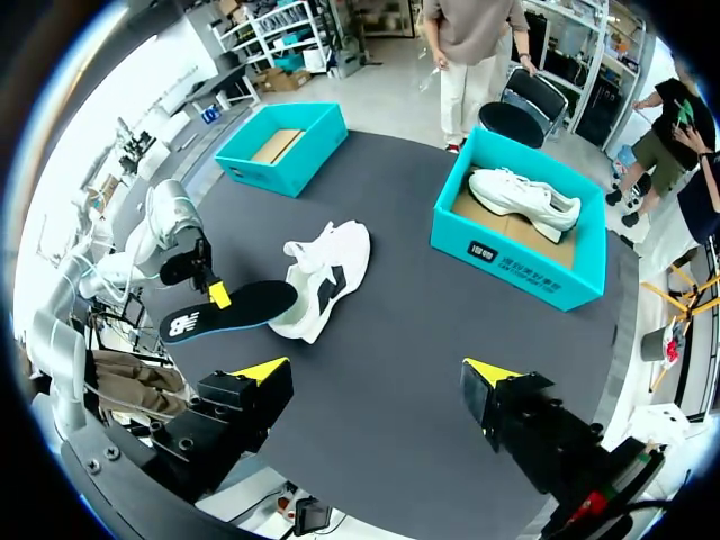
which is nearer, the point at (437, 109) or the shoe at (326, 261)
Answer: The shoe at (326, 261).
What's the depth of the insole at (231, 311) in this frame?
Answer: 32.4 centimeters.
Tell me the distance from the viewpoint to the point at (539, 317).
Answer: 42.7 centimeters.
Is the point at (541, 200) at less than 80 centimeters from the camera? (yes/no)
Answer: Yes.
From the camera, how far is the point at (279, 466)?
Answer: 39.3 centimeters.
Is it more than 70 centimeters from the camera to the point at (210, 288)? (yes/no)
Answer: No.
